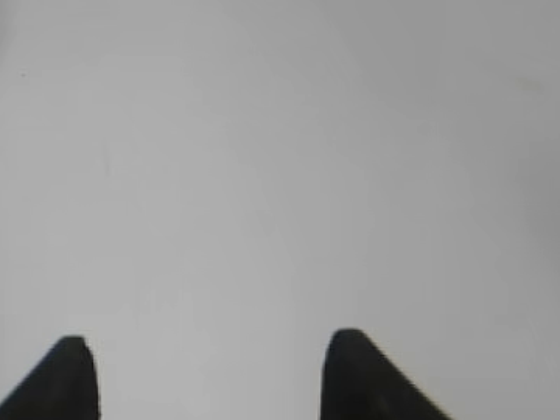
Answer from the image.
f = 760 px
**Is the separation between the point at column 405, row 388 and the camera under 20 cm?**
yes

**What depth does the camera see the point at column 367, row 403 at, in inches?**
3.7 in

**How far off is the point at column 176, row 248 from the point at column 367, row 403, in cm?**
31.2 cm

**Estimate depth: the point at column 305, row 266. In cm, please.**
39.7 cm

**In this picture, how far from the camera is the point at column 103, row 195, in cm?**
41.8 cm

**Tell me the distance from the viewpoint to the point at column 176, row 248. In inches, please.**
15.7 in

